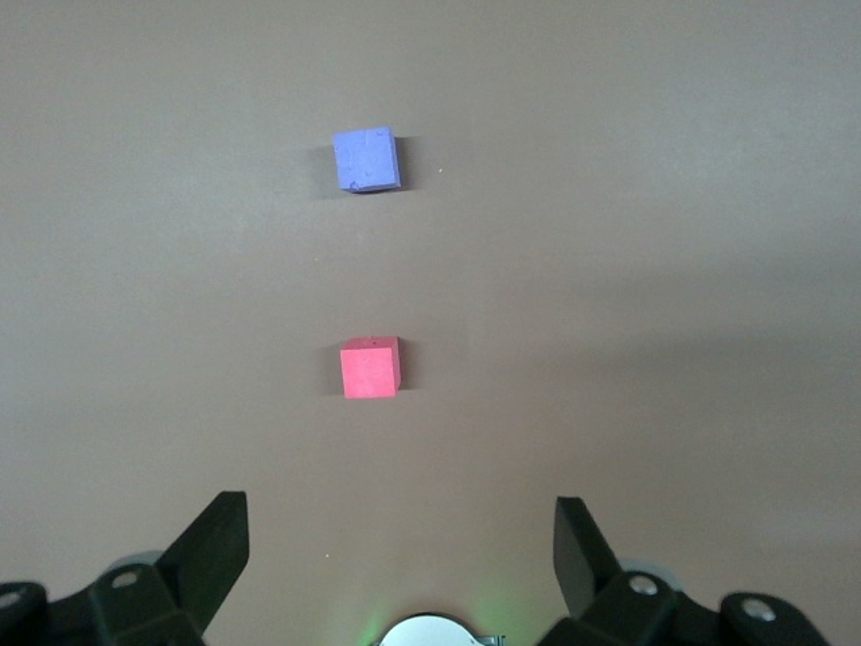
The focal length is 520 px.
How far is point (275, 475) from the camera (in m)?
0.70
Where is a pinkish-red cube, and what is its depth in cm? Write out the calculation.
Location: (370, 368)
Opposite edges: (341, 370), (399, 366)
Apparent size = sqrt((399 - 341)**2 + (370 - 366)**2) = 58 px
Actual size ~ 6.7 cm
Depth = focal length * actual size / apparent size = 520 * 6.7 / 58 = 60.1 cm
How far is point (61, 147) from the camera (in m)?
0.62
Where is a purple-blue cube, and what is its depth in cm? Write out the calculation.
Location: (366, 160)
Opposite edges: (335, 164), (397, 156)
Apparent size = sqrt((397 - 335)**2 + (164 - 156)**2) = 63 px
Actual size ~ 6.8 cm
Depth = focal length * actual size / apparent size = 520 * 6.8 / 63 = 56.1 cm
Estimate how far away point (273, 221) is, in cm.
63.3
